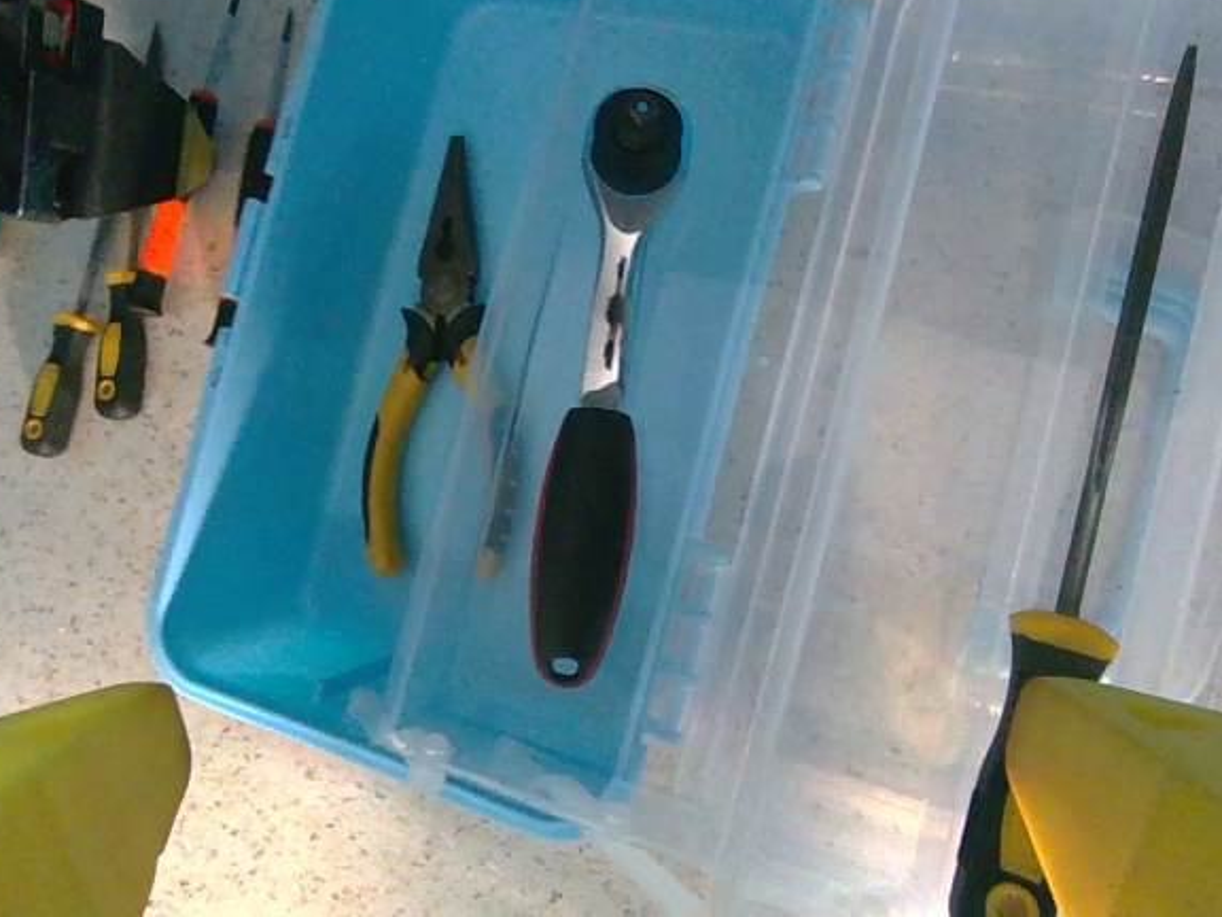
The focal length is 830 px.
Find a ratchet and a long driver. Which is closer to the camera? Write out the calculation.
Ratchet: pixel (590, 474), depth ~ 20.2 cm
Long driver: pixel (1129, 304), depth ~ 15.6 cm
Compare the depths: 15.6 < 20.2
Closer to the camera: long driver
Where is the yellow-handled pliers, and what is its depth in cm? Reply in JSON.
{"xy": [421, 387], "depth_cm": 30.0}
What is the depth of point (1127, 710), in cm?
8.0
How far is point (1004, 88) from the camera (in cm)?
27.1
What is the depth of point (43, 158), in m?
0.249
